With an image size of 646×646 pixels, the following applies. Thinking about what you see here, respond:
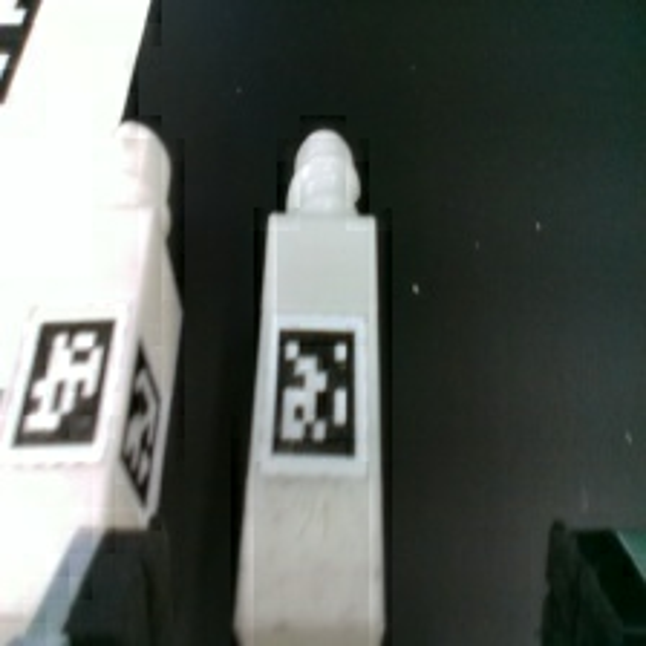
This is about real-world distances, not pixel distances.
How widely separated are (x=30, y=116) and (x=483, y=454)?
0.613 ft

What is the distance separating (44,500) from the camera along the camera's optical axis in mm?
103

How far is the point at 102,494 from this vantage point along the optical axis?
0.105 metres

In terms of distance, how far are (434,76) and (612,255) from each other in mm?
80

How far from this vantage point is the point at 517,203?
0.569 feet

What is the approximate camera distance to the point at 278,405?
0.111 meters

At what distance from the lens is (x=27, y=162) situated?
175mm

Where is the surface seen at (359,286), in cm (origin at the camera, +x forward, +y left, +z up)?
(12.3, -0.8, 0.5)

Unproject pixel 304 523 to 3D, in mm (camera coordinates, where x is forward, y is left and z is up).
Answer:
(102, 5, -26)

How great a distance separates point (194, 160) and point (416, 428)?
0.338 feet

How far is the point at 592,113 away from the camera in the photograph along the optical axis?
0.623 ft

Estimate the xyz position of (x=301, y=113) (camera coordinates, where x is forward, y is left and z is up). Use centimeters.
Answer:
(18.8, 1.1, 4.7)

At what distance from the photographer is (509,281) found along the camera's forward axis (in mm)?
162

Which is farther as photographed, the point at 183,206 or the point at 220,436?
the point at 183,206

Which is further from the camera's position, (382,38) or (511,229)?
(382,38)

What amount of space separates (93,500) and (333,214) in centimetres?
7.4

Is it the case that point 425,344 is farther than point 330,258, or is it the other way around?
point 425,344

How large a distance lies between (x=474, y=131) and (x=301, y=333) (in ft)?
0.344

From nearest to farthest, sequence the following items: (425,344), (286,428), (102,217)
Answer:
(286,428) → (102,217) → (425,344)

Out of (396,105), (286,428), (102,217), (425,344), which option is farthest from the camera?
(396,105)

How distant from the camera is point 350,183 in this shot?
0.486ft

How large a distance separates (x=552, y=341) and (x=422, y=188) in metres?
0.055

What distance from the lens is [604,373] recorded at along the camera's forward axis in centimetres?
15.1
